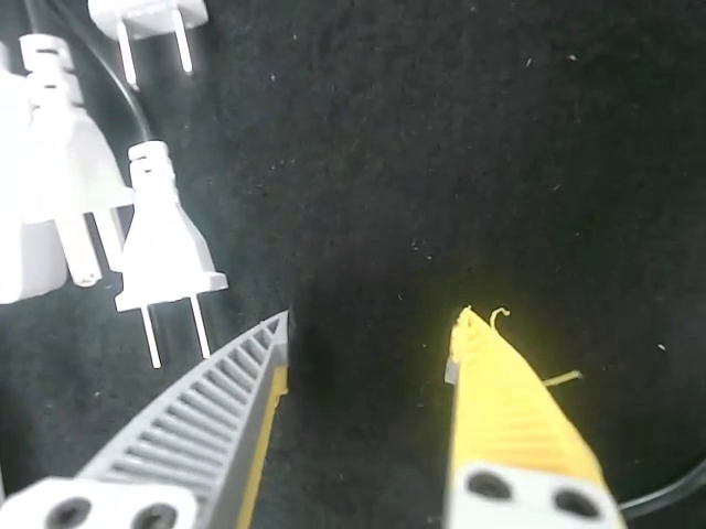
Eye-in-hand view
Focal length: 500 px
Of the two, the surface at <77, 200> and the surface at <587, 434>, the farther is the surface at <587, 434>.
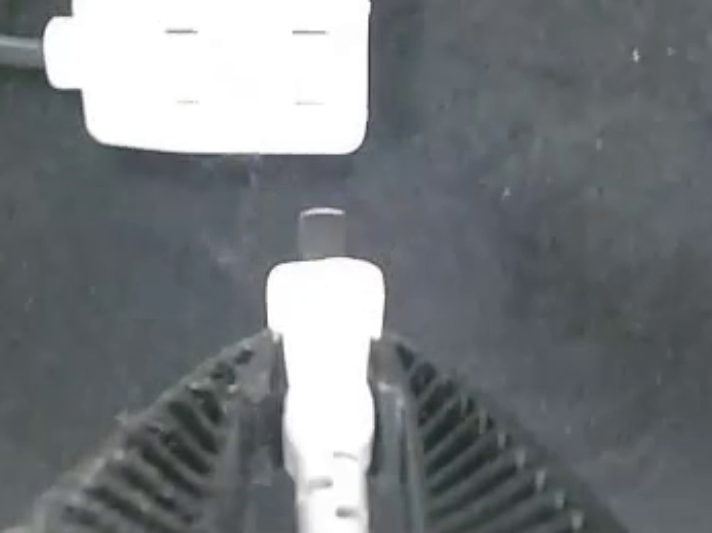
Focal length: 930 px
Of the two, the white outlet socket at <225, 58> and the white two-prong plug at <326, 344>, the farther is the white outlet socket.
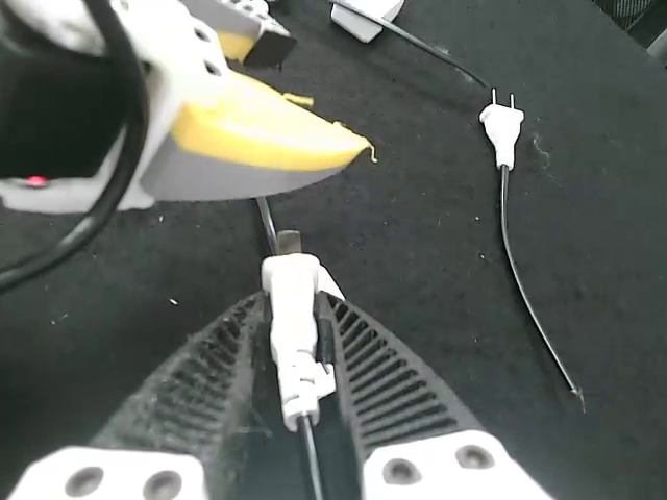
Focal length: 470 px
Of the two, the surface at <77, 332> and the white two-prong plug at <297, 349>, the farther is the surface at <77, 332>.
